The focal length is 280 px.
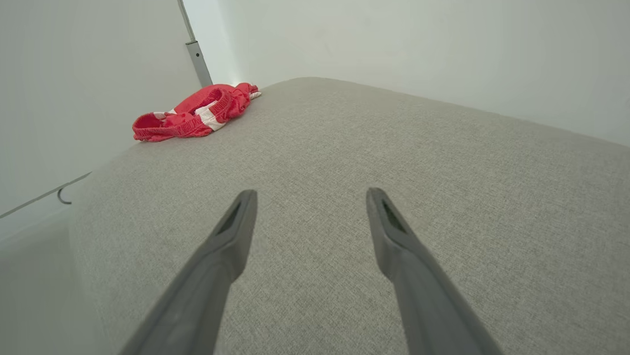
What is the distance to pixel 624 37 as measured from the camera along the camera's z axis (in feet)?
1.08

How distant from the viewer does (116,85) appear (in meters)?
0.91

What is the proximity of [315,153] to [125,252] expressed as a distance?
0.704 feet

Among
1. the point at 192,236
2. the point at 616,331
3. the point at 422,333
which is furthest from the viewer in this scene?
the point at 192,236

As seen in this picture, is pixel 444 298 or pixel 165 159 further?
pixel 165 159

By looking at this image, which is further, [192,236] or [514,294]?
[192,236]

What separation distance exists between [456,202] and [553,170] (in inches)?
3.94

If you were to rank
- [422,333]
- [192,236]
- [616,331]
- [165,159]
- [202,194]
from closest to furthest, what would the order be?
[422,333]
[616,331]
[192,236]
[202,194]
[165,159]

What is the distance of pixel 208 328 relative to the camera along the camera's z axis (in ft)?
0.21

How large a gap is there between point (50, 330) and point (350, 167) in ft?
2.49

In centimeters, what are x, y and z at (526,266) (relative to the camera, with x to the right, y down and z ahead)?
(13.3, 5.6, 16.5)

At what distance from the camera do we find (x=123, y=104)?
3.096 feet

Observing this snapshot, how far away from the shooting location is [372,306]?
0.17 meters

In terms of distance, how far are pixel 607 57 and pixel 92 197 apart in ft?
2.34

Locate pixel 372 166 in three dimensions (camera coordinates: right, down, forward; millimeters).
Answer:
(57, -11, 269)

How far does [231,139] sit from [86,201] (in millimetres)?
205

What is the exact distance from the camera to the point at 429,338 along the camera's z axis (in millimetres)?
59

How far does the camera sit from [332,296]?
177 millimetres

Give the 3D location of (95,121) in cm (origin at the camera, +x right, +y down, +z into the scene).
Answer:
(-72.1, -18.5, 91.2)

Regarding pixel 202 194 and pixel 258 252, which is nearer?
pixel 258 252

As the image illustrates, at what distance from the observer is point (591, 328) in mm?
132

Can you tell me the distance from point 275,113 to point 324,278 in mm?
290

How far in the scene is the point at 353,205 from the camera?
23.2 cm
